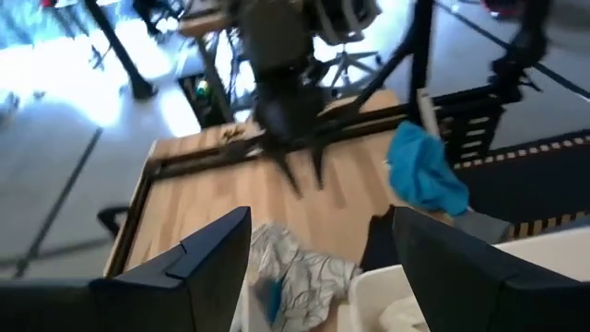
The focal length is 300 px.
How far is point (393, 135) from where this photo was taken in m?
0.751

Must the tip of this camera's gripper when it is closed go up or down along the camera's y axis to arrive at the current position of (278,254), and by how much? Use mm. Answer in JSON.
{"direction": "down", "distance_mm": 131}

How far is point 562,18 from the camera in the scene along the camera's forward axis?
247.1 centimetres

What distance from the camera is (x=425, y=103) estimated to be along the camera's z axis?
27.37 inches

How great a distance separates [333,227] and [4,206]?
2677 mm

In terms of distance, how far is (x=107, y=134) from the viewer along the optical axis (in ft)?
8.393

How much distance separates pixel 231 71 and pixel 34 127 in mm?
2168

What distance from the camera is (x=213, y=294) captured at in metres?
0.069

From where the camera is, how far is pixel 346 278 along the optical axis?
18.86 inches

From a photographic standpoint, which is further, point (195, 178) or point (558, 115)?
point (558, 115)

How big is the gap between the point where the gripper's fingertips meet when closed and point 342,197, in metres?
0.543

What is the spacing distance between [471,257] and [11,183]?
3206 millimetres

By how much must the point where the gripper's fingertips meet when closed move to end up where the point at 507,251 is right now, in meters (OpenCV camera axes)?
(0.197, 0.063, 0.183)

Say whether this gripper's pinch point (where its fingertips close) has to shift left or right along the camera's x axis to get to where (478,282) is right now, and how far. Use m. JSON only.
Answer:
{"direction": "right", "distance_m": 0.029}

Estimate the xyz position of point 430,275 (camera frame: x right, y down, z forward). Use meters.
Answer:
(0.037, 0.030, 0.083)

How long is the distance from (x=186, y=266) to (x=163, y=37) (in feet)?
13.990

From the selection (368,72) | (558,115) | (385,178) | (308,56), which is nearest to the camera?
(308,56)

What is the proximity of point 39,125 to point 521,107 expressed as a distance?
4080mm

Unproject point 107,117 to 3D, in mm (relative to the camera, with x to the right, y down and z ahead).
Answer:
(-1780, -478, 2763)

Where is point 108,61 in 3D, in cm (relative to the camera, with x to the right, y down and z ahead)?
(-226.0, -127.9, 352.0)

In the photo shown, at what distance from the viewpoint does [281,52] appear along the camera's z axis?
27.9 centimetres

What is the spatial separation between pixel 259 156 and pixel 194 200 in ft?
0.641

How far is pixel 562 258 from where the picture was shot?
0.309 meters

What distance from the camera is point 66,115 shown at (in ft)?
9.660

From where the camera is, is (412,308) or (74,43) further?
(74,43)

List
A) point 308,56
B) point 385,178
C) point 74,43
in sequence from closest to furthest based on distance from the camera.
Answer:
1. point 308,56
2. point 385,178
3. point 74,43
